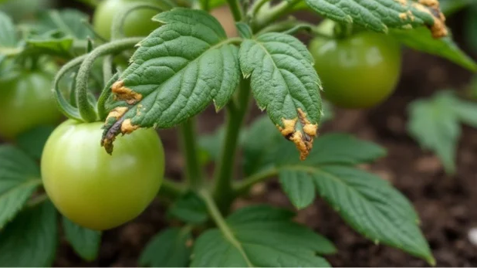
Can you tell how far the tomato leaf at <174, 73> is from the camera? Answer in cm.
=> 40.5
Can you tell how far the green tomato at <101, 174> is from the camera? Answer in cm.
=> 41.5
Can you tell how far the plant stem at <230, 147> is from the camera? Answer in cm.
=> 51.0
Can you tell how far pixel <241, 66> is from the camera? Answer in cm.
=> 41.1
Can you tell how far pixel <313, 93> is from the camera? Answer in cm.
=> 40.1
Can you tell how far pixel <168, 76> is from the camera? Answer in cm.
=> 40.2
